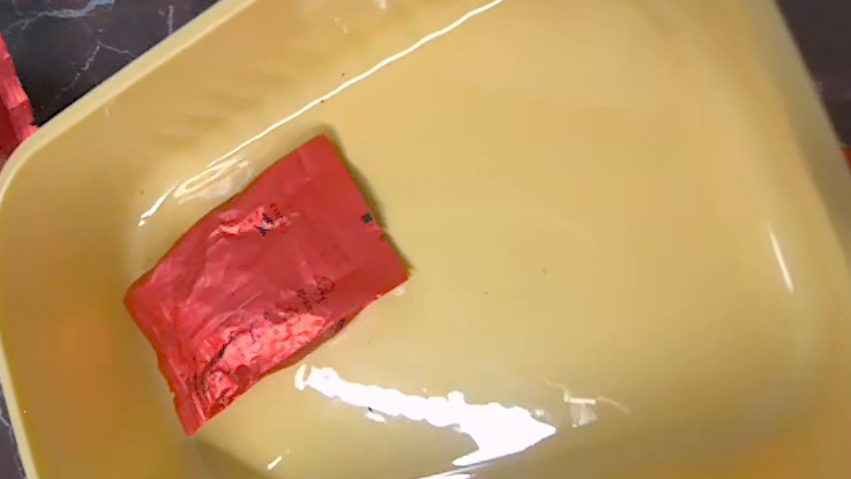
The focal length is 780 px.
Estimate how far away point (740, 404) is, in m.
0.205
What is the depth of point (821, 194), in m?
0.141
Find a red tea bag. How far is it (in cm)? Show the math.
Location: (281, 261)
Opposite edges: (157, 354), (368, 204)
Apparent span = √((368 − 157)² + (354 − 204)²) = 259 px
Real span ≈ 9.3 cm
Distance from the camera = focal length × real span / apparent span = 780 × 9.3 / 259 = 28.0 cm
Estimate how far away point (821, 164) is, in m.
0.141
